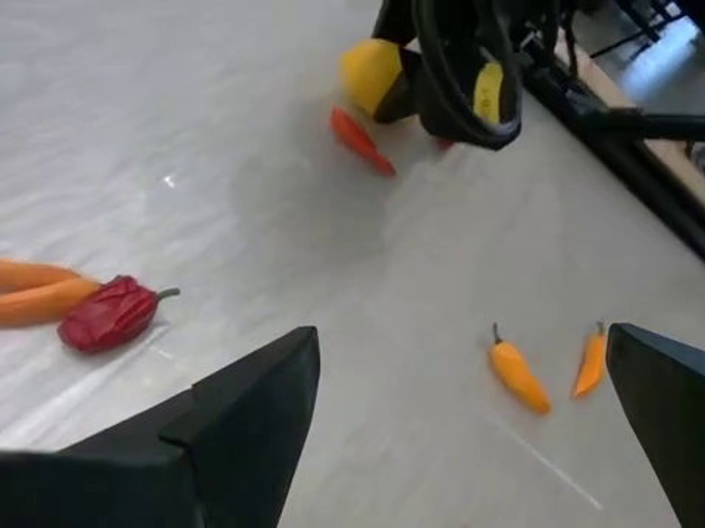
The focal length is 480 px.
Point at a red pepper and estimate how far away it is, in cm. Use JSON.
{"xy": [113, 314], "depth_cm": 19.6}
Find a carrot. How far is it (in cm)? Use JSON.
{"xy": [41, 305], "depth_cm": 19.6}
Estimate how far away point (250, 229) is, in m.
0.266
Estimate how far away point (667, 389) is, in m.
0.084
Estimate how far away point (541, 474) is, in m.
0.290
